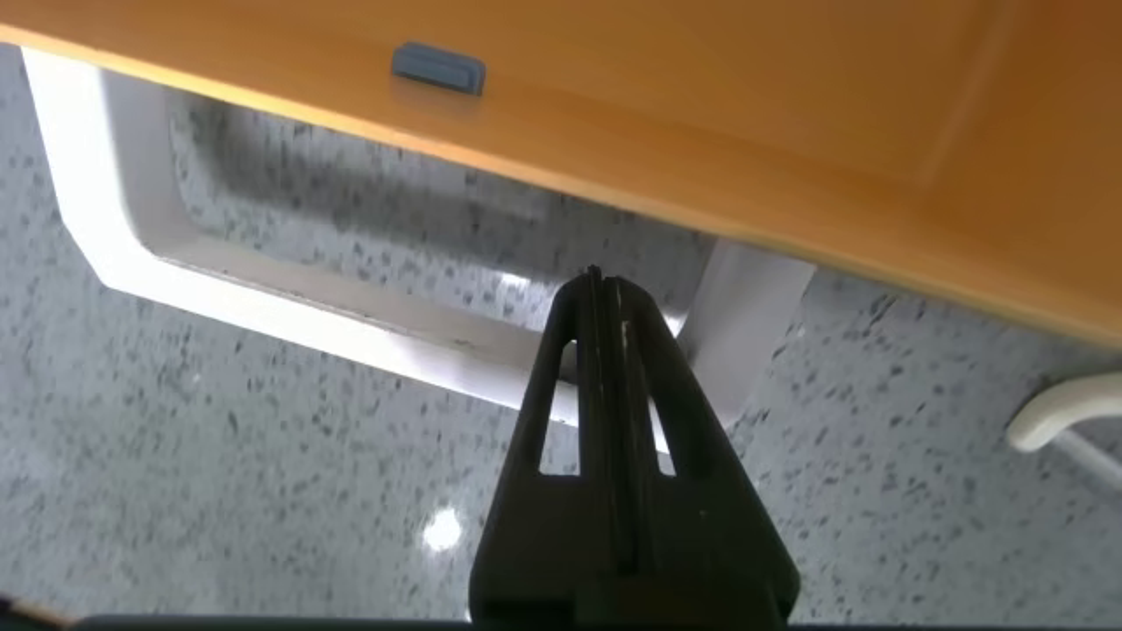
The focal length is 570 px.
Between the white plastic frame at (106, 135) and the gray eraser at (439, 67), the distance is 7.1 centimetres.
